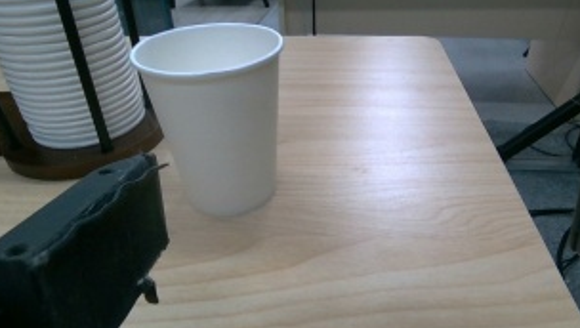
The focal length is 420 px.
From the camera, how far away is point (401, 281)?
195mm

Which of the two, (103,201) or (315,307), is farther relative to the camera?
(315,307)

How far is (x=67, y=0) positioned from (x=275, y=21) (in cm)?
278.4

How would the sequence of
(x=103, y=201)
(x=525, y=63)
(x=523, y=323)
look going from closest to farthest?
(x=103, y=201), (x=523, y=323), (x=525, y=63)

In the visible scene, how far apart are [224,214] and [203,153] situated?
0.045 metres

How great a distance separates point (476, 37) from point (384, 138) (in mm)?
1428

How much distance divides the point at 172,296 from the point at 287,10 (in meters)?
1.486

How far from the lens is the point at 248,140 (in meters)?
0.215

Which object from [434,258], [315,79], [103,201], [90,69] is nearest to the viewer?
[103,201]

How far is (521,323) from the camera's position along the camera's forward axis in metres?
0.172

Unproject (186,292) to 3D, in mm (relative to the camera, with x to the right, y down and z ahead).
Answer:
(-47, 59, 201)

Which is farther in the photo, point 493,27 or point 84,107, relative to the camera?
point 493,27

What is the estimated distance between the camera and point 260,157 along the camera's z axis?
22.7cm

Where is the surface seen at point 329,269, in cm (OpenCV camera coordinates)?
(2.0, 5.2, 20.5)

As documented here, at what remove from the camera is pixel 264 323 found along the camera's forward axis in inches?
7.24

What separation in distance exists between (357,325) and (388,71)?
28.5 cm

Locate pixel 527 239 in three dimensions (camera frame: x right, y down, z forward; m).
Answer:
(0.126, 0.040, 0.209)

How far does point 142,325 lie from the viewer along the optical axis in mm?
189

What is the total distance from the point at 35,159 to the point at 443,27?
1.504 metres

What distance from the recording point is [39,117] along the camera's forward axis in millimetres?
281

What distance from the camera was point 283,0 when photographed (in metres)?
1.521

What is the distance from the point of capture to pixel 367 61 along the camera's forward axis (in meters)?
0.425

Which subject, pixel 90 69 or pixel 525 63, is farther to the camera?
pixel 525 63
